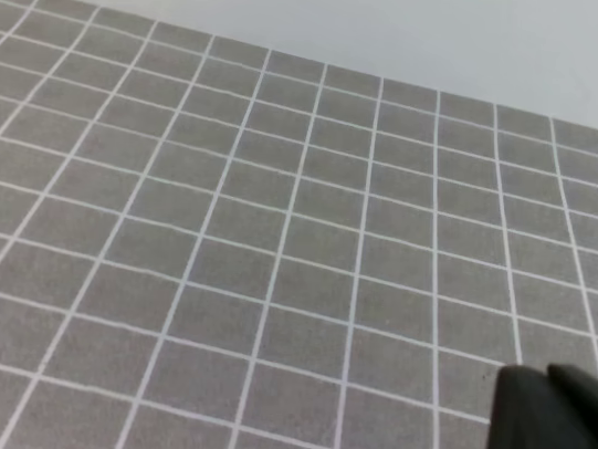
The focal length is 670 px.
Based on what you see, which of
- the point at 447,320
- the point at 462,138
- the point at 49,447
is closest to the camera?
the point at 49,447

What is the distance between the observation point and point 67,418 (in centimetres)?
29.0

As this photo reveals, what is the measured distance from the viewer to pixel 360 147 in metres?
0.49

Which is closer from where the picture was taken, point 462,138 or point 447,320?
point 447,320

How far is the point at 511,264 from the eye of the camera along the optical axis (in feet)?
1.42

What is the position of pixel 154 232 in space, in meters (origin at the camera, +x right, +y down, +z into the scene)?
(-0.083, 0.005, 0.382)

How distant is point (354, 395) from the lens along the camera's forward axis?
332mm

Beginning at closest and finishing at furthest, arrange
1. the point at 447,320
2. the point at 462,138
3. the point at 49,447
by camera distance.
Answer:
the point at 49,447 < the point at 447,320 < the point at 462,138

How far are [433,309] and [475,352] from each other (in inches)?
1.30

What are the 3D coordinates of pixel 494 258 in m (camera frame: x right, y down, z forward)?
(0.123, 0.021, 0.433)

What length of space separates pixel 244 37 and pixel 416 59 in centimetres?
14.2

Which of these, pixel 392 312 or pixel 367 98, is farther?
pixel 367 98

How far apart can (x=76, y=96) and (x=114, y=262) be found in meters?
0.15

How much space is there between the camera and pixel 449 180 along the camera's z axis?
0.49m

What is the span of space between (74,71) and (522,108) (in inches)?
14.06

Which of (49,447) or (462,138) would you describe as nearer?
(49,447)

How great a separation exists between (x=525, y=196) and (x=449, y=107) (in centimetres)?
10.9

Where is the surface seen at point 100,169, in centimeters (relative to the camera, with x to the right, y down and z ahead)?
(-12.2, -3.4, 41.0)

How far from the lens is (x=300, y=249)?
0.40 meters

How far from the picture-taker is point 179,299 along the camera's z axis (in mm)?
351

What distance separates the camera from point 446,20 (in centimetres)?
53.1

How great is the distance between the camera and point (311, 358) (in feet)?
1.12

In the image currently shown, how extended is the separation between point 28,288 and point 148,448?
0.11 meters
